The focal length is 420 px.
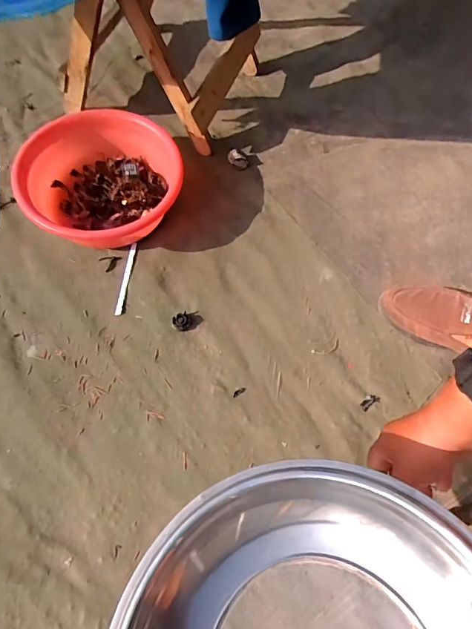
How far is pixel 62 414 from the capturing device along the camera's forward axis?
598 mm

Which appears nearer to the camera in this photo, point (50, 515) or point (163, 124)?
point (50, 515)

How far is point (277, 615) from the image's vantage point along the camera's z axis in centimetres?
52.6

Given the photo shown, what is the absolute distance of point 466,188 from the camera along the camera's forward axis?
0.805 meters

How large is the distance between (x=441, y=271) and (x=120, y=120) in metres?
0.616

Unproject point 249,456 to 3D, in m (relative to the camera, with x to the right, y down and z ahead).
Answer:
(0.019, 0.201, 0.596)

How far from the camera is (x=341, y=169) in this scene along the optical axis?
2.706 ft

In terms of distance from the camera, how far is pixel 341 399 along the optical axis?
0.639 meters

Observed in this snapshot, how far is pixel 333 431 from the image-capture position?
620 mm

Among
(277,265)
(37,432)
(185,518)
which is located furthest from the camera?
(277,265)

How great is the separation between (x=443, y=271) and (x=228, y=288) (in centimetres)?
37.8

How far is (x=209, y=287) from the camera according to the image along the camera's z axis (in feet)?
2.284

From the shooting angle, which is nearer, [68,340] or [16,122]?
[68,340]

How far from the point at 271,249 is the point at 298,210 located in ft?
0.322

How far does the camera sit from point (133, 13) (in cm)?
61.3

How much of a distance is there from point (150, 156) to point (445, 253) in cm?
55.4

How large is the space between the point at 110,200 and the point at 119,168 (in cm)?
8.0

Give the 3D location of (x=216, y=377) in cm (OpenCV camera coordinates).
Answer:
(-3.0, 9.6, 63.9)

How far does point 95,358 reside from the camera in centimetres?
63.7

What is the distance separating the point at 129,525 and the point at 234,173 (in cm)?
61.3

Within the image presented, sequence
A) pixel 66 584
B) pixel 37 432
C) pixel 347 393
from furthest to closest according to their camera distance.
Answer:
pixel 347 393 → pixel 37 432 → pixel 66 584

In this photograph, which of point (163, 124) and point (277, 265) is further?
point (163, 124)

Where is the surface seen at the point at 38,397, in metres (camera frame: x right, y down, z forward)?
(-0.284, 0.120, 0.604)
